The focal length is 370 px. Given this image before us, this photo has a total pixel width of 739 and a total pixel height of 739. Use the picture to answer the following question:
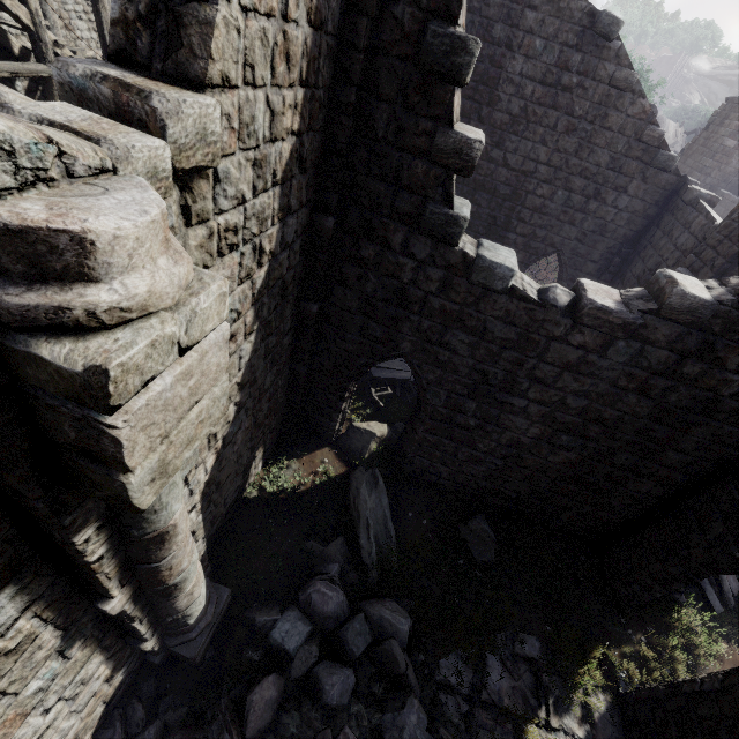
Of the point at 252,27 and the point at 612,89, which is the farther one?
the point at 612,89

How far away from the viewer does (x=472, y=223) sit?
14281mm

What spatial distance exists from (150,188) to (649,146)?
15.2m

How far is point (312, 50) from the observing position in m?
3.90

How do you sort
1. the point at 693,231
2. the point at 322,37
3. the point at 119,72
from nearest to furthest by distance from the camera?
the point at 119,72
the point at 322,37
the point at 693,231

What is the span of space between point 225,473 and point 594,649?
8.61 m

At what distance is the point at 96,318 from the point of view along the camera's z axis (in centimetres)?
157

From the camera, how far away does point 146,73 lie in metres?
2.55

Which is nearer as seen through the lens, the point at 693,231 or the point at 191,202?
the point at 191,202

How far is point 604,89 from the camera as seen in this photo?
36.3 feet

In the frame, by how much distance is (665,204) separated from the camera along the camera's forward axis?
489 inches

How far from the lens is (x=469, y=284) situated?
6164mm

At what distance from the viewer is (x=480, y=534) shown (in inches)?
353

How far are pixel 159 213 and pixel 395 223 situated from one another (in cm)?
463

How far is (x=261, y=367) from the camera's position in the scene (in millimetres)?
6113

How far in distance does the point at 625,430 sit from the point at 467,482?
12.2ft

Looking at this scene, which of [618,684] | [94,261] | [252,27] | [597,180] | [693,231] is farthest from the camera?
[597,180]

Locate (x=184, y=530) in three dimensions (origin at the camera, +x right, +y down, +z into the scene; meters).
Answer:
(-1.87, 1.63, 3.73)

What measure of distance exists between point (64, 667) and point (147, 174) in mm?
4699

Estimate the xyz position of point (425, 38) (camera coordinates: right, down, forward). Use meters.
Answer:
(0.68, -4.00, 4.47)

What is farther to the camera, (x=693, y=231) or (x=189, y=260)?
(x=693, y=231)

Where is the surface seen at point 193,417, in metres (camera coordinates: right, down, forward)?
(-1.17, 0.32, 2.45)

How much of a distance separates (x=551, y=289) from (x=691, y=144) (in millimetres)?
32993
